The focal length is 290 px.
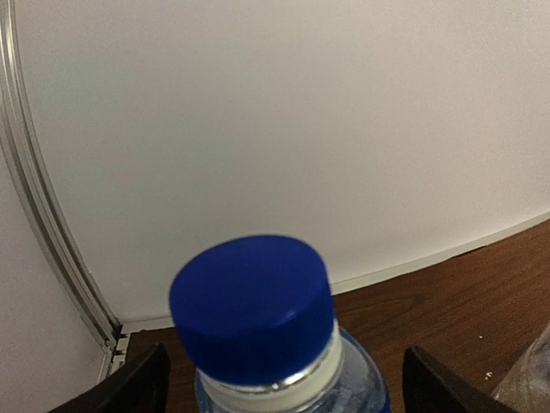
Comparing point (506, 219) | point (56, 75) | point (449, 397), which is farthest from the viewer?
point (506, 219)

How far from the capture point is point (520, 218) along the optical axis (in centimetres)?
41.5

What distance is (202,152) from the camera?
0.276 metres

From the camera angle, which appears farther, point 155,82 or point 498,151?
point 498,151

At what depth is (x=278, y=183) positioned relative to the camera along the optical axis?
1.001 ft

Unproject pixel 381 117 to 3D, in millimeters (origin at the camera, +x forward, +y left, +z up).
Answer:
(294, -109, 108)

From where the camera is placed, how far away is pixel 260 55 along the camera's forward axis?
9.73 inches

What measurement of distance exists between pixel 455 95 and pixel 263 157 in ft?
0.836

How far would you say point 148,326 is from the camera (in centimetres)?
32.6

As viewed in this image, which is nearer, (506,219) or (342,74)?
(342,74)

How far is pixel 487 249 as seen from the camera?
35.9 centimetres

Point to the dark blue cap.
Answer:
[252,305]

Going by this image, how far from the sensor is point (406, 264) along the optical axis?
371 millimetres

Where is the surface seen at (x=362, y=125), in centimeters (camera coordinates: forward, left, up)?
(29.5, -8.7, 9.7)

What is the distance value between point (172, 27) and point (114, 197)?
0.184m

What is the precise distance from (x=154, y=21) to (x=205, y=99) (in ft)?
0.316

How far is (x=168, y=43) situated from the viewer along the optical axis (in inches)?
8.84

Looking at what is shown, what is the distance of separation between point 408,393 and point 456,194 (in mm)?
356
